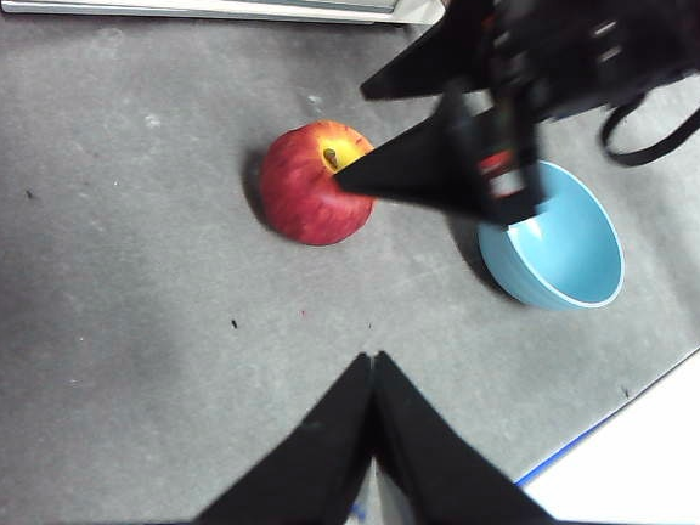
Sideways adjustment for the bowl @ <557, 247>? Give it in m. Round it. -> 0.15m to the right.
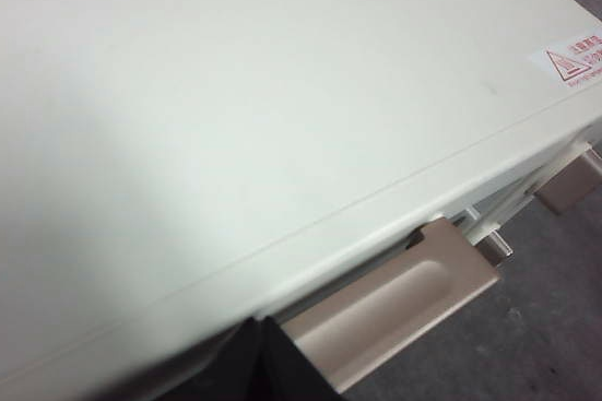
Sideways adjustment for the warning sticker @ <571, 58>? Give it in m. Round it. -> 0.12m to the right.
